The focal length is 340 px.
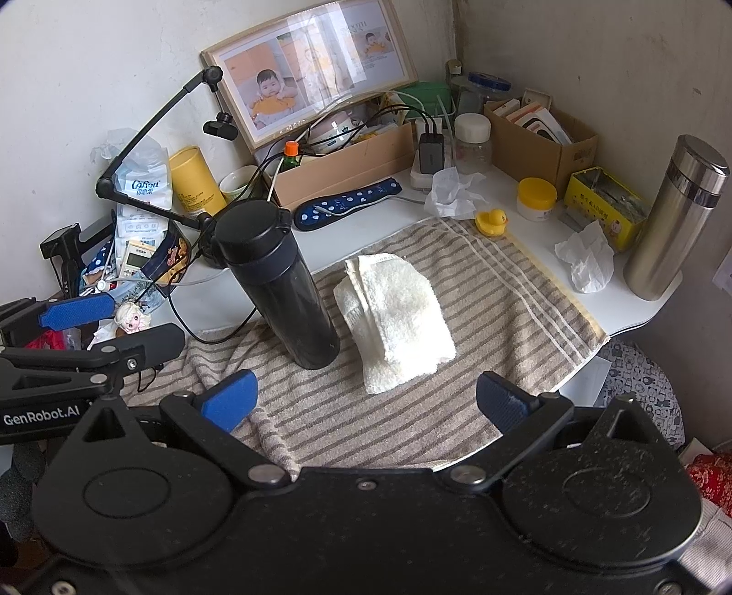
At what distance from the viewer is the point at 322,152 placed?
1.892ft

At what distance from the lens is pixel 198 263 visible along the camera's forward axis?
56.2cm

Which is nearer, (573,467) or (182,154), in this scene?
(573,467)

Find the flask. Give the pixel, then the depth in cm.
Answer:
[278, 279], 27.8 cm

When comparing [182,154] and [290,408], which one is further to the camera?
[182,154]

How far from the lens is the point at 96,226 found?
48.0cm

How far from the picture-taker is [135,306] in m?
0.42

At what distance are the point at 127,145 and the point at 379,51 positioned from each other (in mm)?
496

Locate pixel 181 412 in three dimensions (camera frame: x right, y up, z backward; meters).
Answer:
(-0.048, -0.030, -0.076)

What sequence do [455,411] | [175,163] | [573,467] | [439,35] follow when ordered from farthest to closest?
[439,35] > [175,163] > [455,411] > [573,467]

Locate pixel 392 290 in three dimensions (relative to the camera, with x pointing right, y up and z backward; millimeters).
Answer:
(28, 8, -398)

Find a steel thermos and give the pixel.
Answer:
[673, 220]

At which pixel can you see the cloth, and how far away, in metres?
[396,316], 0.375 metres

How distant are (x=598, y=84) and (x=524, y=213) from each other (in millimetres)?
278

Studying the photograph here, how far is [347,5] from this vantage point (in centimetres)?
47.2

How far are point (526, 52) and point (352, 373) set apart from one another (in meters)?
0.65

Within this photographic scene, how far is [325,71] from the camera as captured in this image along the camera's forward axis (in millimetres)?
544

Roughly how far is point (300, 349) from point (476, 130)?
46.2 cm

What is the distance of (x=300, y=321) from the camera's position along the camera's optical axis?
32.8 centimetres

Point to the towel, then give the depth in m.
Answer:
(503,302), 0.415 m

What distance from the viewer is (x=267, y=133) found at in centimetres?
57.3
